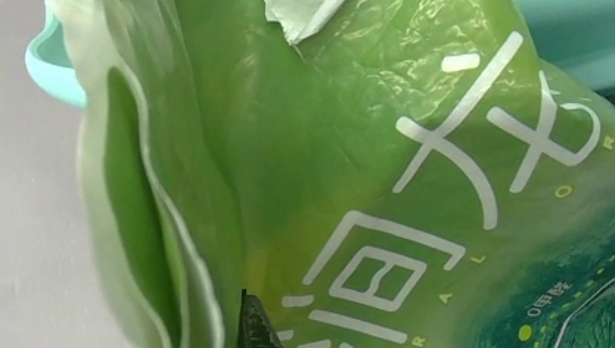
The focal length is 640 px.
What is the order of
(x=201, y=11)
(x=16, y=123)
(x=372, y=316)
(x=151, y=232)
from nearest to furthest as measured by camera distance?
(x=151, y=232), (x=201, y=11), (x=372, y=316), (x=16, y=123)

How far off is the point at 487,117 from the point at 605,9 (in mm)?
87

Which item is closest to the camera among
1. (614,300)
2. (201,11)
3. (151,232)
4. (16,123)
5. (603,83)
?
(151,232)

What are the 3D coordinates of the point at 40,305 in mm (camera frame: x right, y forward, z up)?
(-240, 543, -118)

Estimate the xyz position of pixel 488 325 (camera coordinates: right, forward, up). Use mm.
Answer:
(46, 167, -39)

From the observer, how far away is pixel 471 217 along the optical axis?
5.89 inches

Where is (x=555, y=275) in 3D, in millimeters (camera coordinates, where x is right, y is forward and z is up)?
(63, 169, -26)

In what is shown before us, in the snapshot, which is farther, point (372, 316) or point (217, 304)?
point (372, 316)

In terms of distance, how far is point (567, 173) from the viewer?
0.149 m

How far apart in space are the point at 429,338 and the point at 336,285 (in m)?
0.032

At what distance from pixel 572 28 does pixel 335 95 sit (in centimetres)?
10.6

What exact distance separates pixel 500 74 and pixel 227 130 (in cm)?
5.7

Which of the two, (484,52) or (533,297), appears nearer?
(484,52)

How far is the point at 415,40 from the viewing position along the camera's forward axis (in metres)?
0.141

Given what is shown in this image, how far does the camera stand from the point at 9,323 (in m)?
0.520

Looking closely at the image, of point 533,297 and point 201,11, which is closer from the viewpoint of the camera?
point 201,11

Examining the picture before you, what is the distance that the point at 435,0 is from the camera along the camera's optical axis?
140mm

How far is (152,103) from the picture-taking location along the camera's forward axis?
8.6cm

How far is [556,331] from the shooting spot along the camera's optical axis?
0.179 metres

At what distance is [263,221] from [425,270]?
42mm

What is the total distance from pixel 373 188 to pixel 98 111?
2.88 inches

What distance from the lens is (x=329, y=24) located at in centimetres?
14.3

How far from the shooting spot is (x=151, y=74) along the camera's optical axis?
0.296ft
